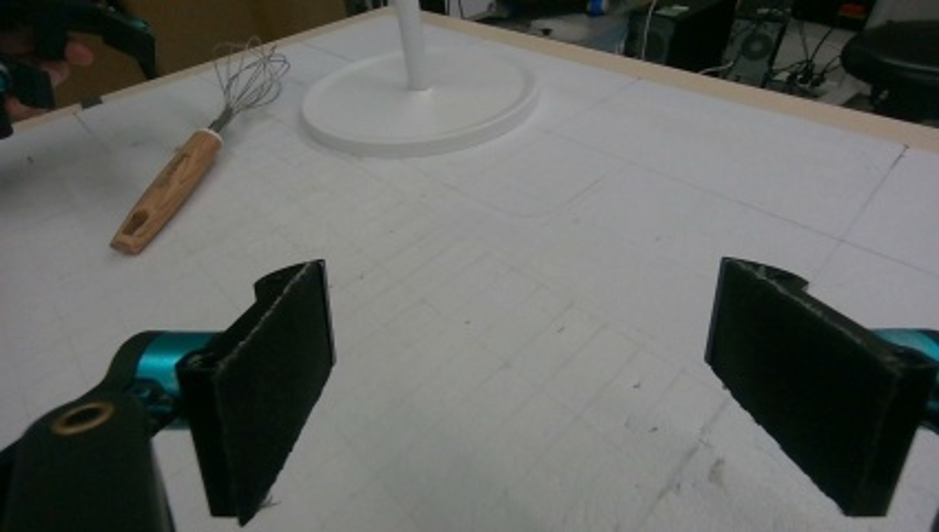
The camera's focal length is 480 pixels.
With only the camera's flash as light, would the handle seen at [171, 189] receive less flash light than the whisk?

no

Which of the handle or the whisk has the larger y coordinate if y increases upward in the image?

the whisk

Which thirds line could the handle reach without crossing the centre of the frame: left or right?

left

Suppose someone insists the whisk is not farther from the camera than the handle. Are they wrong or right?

wrong

